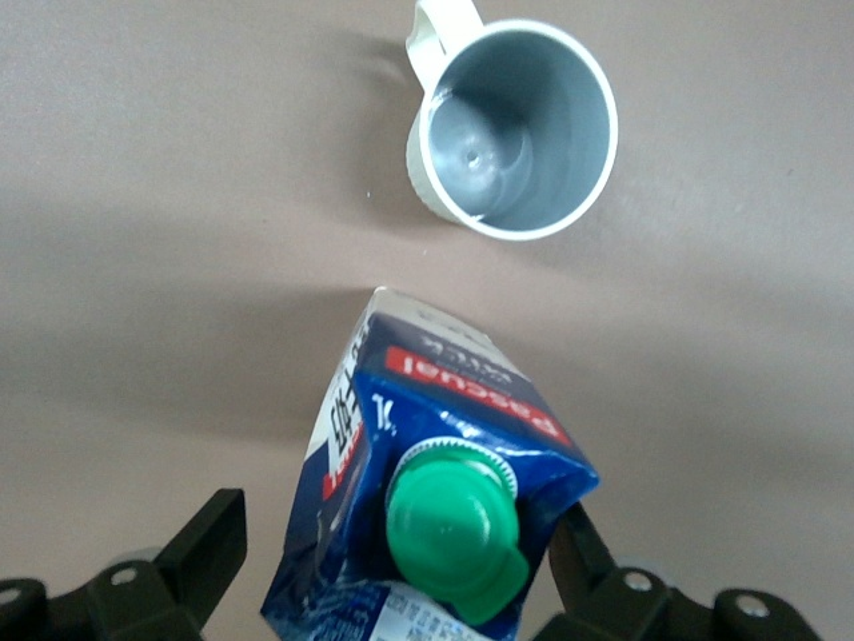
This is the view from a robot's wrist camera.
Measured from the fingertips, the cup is 8.6 inches away.
